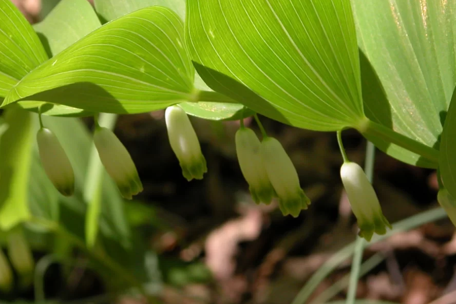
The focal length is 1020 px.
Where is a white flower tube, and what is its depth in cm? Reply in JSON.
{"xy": [363, 201], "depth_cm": 25.3}
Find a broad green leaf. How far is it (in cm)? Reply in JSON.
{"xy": [277, 18], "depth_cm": 23.4}
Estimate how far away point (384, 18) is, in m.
0.261
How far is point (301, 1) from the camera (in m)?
0.232
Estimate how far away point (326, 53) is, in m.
0.239
